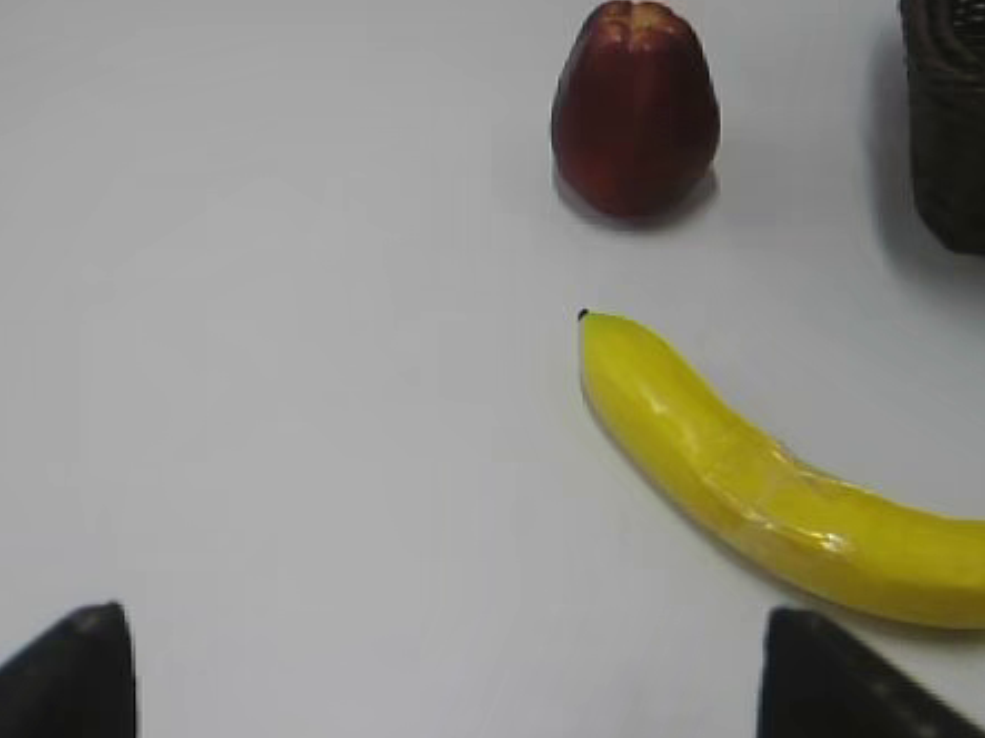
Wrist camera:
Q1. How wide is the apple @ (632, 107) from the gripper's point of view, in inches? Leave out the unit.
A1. 2.8

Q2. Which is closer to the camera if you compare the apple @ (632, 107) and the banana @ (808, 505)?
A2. banana

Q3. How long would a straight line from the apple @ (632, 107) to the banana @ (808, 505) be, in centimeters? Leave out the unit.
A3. 18.8

